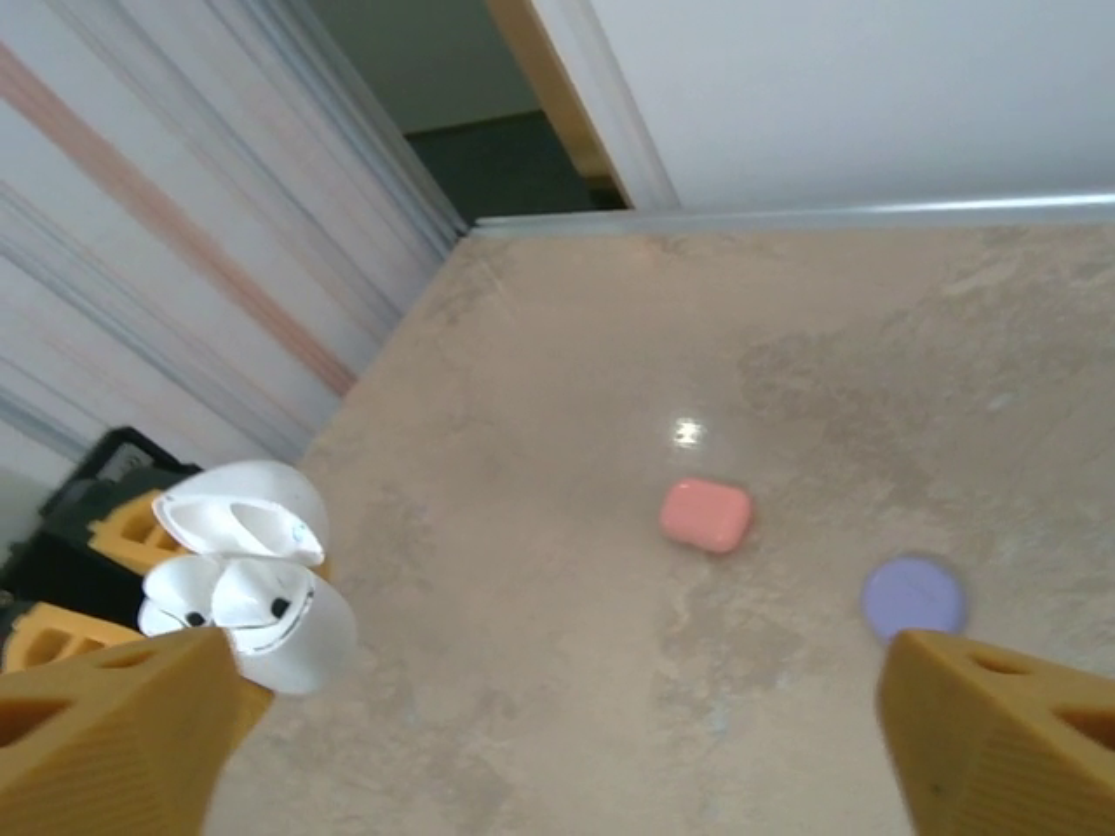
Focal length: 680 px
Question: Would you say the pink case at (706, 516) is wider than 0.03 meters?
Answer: yes

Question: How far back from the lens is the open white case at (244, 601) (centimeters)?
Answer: about 13.3 centimeters

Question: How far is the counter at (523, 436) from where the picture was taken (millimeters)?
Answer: about 605 millimeters

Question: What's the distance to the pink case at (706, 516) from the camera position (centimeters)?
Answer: about 44.5 centimeters

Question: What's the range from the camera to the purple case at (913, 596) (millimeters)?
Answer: about 357 millimeters

